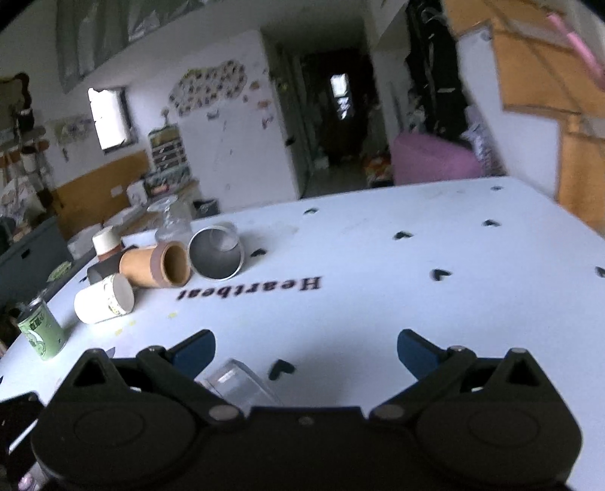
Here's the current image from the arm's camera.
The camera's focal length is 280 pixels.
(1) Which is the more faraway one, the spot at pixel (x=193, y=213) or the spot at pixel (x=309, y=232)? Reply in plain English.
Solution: It's the spot at pixel (x=193, y=213).
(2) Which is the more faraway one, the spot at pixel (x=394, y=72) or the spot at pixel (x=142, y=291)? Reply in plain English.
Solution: It's the spot at pixel (x=394, y=72).
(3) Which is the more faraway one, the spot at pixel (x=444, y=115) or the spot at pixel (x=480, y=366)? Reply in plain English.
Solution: It's the spot at pixel (x=444, y=115).
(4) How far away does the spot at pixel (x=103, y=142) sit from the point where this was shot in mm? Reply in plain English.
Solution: Depth: 2135 millimeters.
